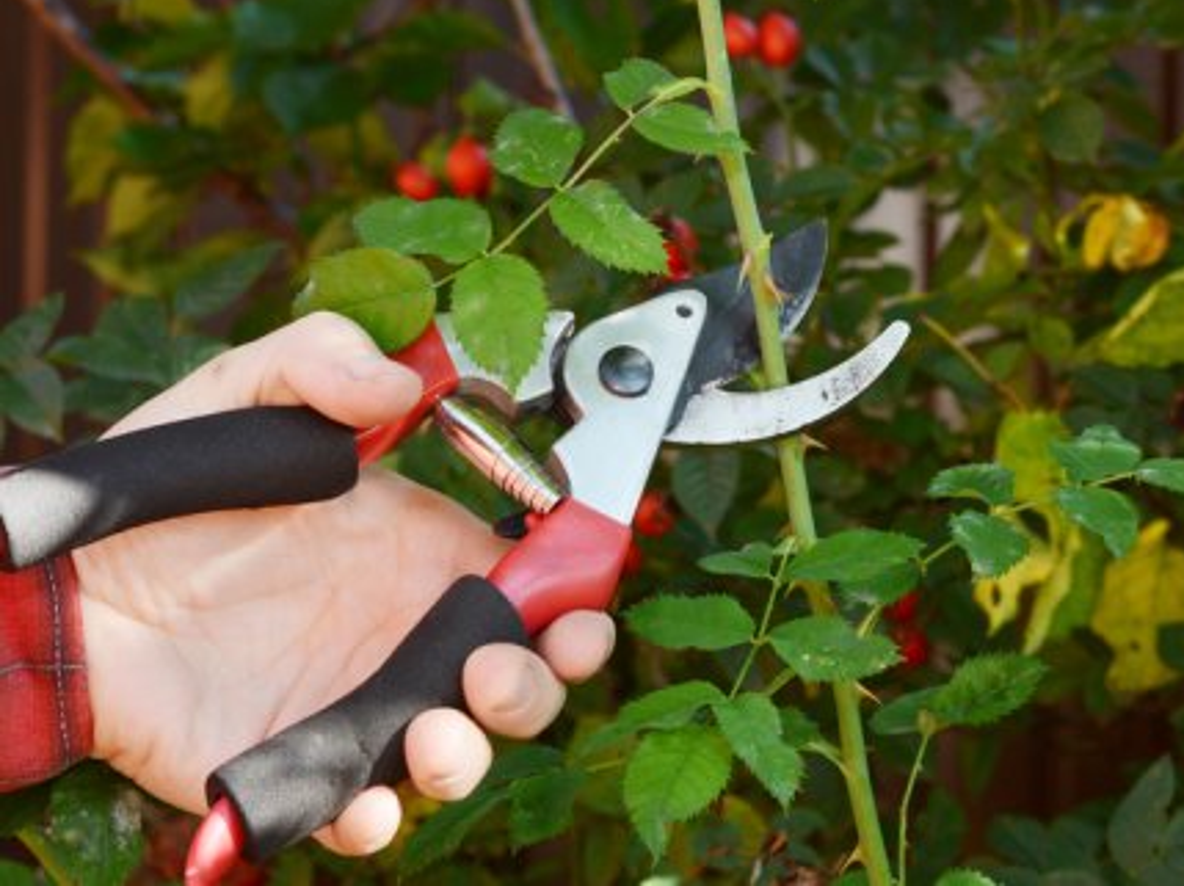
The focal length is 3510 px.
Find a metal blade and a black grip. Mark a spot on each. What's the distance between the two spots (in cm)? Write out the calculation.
Metal blade: at (785, 401), depth ~ 82.8 cm
Black grip: at (362, 724), depth ~ 79.3 cm
Gap in the image plane ~ 11.9 cm
Depth gap = 82.8 - 79.3 = 3.5 cm
Distance = sqrt(gap in the image plane**2 + depth gap**2) = sqrt(11.9**2 + 3.5**2) = 12.4 cm
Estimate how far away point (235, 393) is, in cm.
83.8
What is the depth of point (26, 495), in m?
0.793
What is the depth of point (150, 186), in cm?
155.0
